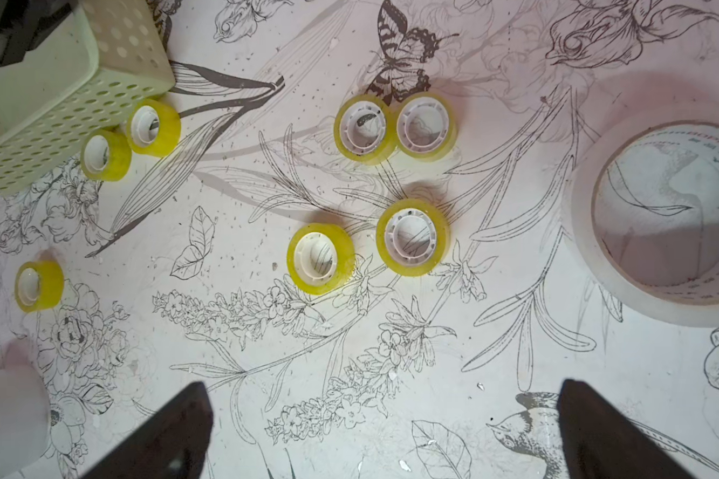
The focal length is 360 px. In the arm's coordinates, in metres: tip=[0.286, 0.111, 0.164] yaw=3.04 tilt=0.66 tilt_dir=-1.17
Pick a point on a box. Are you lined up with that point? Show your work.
Box: at (50, 120)
Going straight down, the gripper lands at: (469, 305)
Error right in the picture ~ -0.333 m
Error up in the picture ~ 0.130 m
Picture right, in the arm's axes = (cos(yaw), sin(yaw)) = (cos(3.04), sin(3.04)) = (-0.995, 0.101)
Picture up, in the arm's axes = (-sin(yaw), cos(yaw)) = (-0.101, -0.995)
Move = error right * picture right + error up * picture up = -0.333 * (-0.995, 0.101) + 0.130 * (-0.101, -0.995) = (0.318, -0.163) m
Goal = tip + move = (0.286, 0.111) + (0.318, -0.163) = (0.604, -0.052) m
Length of the move = sqrt(0.318**2 + (-0.163)**2) = 0.357 m
Lined up (within 0.02 m)? 0.357 >= 0.02, so no
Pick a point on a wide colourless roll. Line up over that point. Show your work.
Wide colourless roll: at (699, 211)
Going straight down, the gripper lands at: (469, 305)
Error right in the picture ~ 0.128 m
Error up in the picture ~ 0.057 m
Picture right, in the arm's axes = (cos(yaw), sin(yaw)) = (cos(3.04), sin(3.04)) = (-0.995, 0.101)
Picture up, in the arm's axes = (-sin(yaw), cos(yaw)) = (-0.101, -0.995)
Move = error right * picture right + error up * picture up = 0.128 * (-0.995, 0.101) + 0.057 * (-0.101, -0.995) = (-0.133, -0.044) m
Goal = tip + move = (0.286, 0.111) + (-0.133, -0.044) = (0.153, 0.067) m
Length of the move = sqrt((-0.133)**2 + (-0.044)**2) = 0.140 m
Lined up before moving (within 0.02 m)? 0.140 >= 0.02, so no
